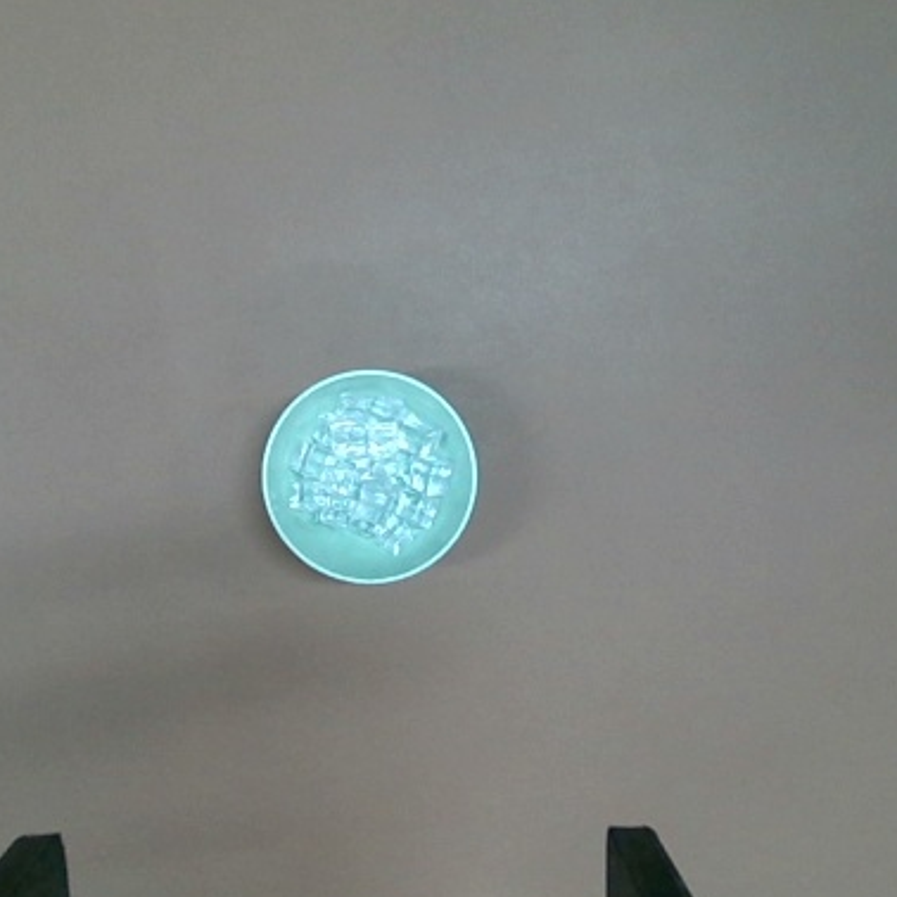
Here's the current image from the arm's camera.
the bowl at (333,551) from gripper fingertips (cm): 43.7
